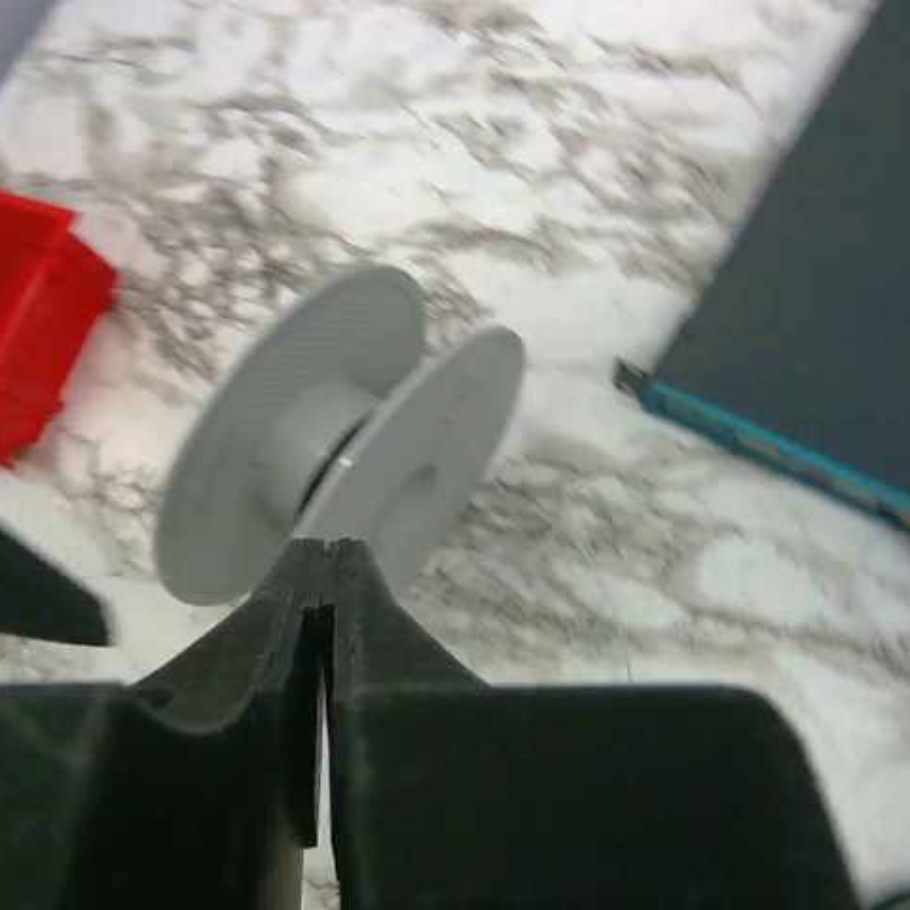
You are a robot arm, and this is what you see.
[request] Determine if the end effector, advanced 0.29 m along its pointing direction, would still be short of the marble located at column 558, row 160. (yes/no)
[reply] yes
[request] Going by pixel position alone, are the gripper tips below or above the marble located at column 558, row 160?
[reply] below
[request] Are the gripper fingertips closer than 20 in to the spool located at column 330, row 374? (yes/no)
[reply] yes
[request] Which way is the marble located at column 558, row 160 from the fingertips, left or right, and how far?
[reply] 14.4 cm right
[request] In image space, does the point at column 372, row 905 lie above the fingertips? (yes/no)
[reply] no
